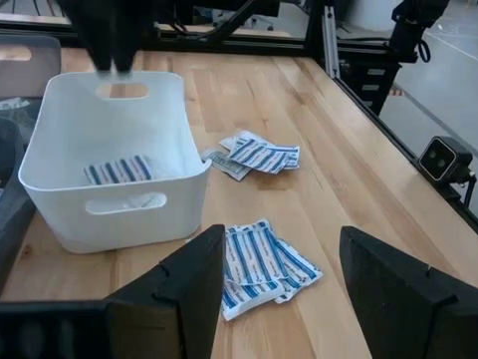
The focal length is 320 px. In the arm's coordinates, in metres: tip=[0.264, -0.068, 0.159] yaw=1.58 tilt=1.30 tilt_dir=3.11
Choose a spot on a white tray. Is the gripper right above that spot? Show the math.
White tray: at (55, 131)
Going straight down, the gripper lands: below the image
Error right in the image ≈ -0.197 m
Error up in the image ≈ 0.208 m
Image right, in the arm's axes = (cos(yaw), sin(yaw)) = (cos(1.58), sin(1.58)) = (-0.009, 1.000)
Image up, in the arm's axes = (-sin(yaw), cos(yaw)) = (-1.000, -0.009)
Move = error right × image right + error up × image up = -0.197 × (-0.009, 1.000) + 0.208 × (-1.000, -0.009) = (-0.206, -0.199) m
Goal = tip + move = (0.264, -0.068) + (-0.206, -0.199) = (0.058, -0.267) m
Distance to move = √((-0.206)² + (-0.199)²) = 0.286 m
Lined up (within 0.02 m)? 0.286 ≥ 0.02, so no
